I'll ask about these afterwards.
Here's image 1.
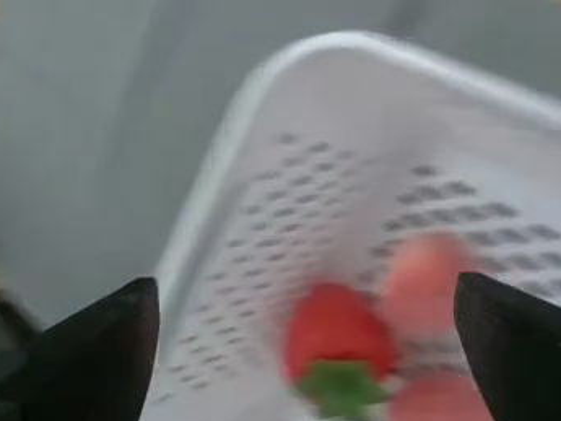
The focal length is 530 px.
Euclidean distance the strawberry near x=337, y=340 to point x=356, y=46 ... 9.9 cm.
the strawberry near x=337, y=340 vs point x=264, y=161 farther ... The strawberry near x=337, y=340.
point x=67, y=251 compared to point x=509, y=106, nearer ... Point x=509, y=106.
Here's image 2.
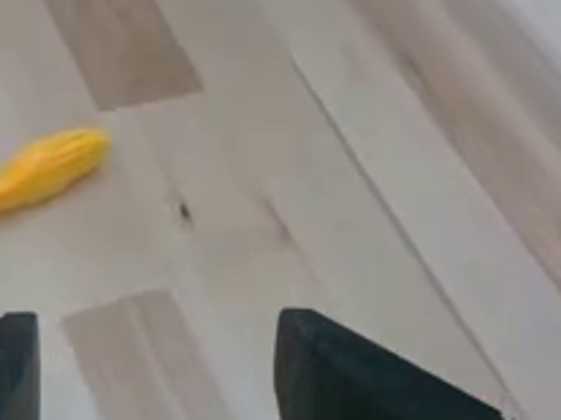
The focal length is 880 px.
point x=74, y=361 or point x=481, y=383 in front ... Point x=74, y=361.
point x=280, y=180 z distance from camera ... 32.6 cm.
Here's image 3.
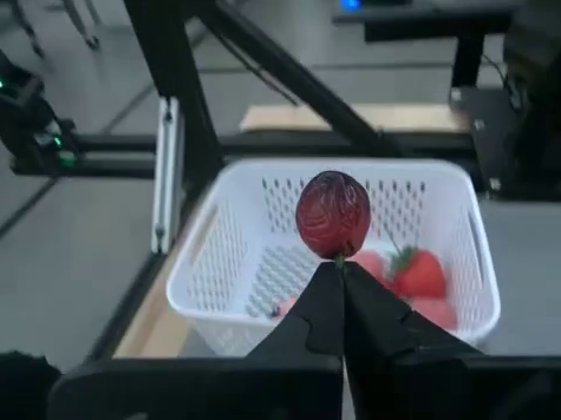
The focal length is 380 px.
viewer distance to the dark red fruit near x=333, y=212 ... 11.1 cm.
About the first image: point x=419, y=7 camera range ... 18.9 cm.
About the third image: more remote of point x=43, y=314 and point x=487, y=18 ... Point x=43, y=314.
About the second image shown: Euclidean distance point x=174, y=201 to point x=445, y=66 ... 15.1 cm.
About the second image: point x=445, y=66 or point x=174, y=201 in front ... Point x=174, y=201.
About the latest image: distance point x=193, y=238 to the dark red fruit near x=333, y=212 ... 17.4 cm.
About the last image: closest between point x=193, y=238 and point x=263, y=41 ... Point x=193, y=238.
